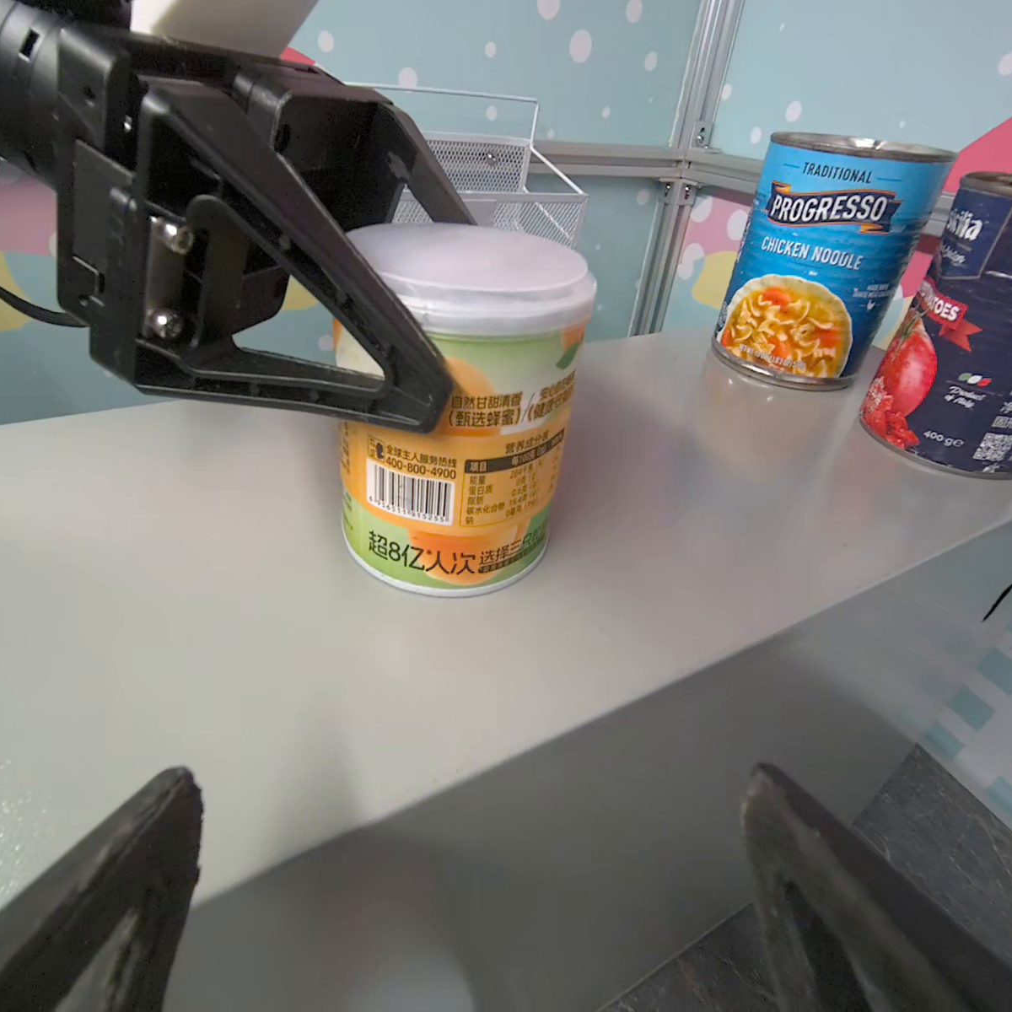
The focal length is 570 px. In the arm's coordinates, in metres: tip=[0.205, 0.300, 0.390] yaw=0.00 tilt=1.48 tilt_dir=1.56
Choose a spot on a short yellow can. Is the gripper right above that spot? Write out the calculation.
Short yellow can: at (463, 490)
Going straight down, the gripper lands at: (448, 905)
Gap right in the image ≈ 0.000 m
Gap up in the image ≈ 0.078 m
Image right, in the arm's axes = (cos(yaw), sin(yaw)) = (cos(0.00), sin(0.00)) = (1.000, 0.000)
Image up, in the arm's axes = (-sin(yaw), cos(yaw)) = (0.000, 1.000)
Move = gap right × image right + gap up × image up = 0.000 × (1.000, 0.000) + 0.078 × (0.000, 1.000) = (0.000, 0.078) m
Target = tip + move = (0.205, 0.300) + (0.000, 0.078) = (0.205, 0.378) m
Distance to move = √(0.000² + 0.078²) = 0.078 m
Lined up (within 0.02 m)? 0.078 ≥ 0.02, so no
